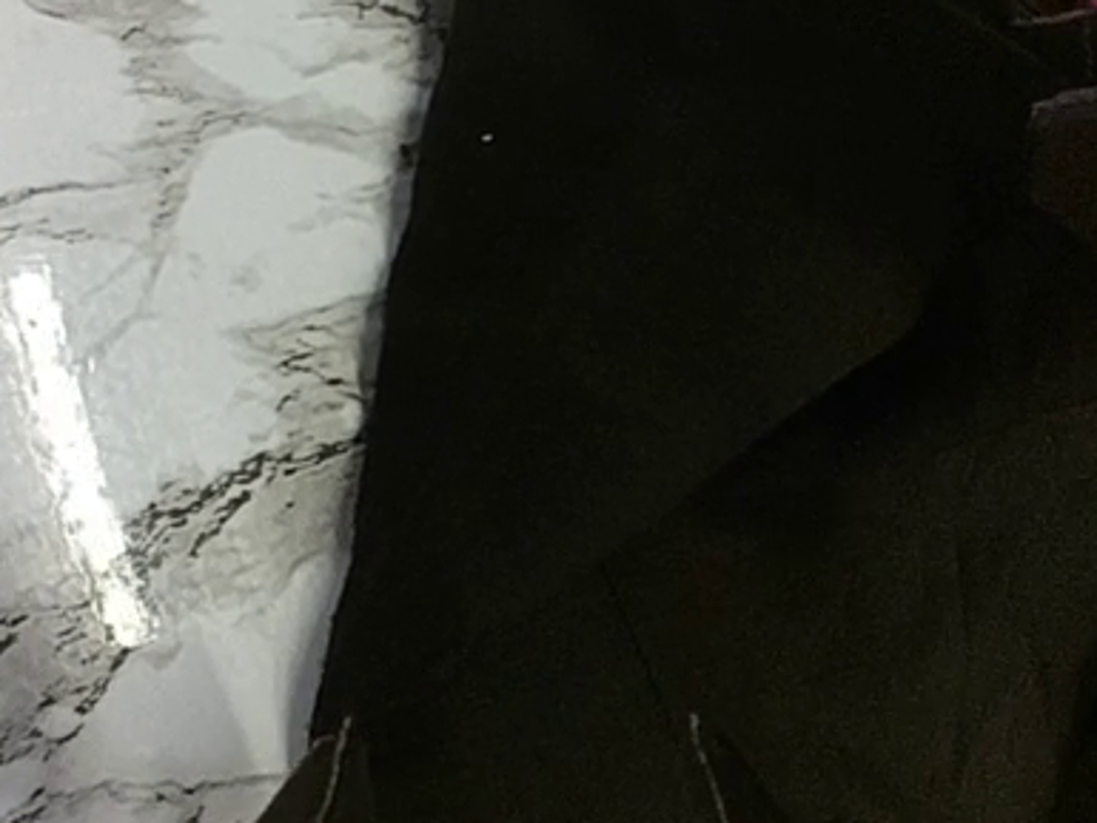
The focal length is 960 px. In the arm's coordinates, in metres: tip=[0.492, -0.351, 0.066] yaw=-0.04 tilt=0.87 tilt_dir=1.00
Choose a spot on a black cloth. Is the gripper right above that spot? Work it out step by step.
Black cloth: at (833, 576)
Where the gripper would land: (363, 717)
Offset right in the picture ≈ 0.092 m
Offset up in the picture ≈ 0.018 m
Picture right, in the arm's axes = (cos(yaw), sin(yaw)) = (cos(-0.04), sin(-0.04)) = (0.999, -0.040)
Picture up, in the arm's axes = (-sin(yaw), cos(yaw)) = (0.040, 0.999)
Move = offset right × picture right + offset up × picture up = 0.092 × (0.999, -0.040) + 0.018 × (0.040, 0.999) = (0.093, 0.014) m
Goal = tip + move = (0.492, -0.351) + (0.093, 0.014) = (0.585, -0.337) m
Distance to move = √(0.093² + 0.014²) = 0.094 m
Lined up (within 0.02 m)? 0.094 ≥ 0.02, so no
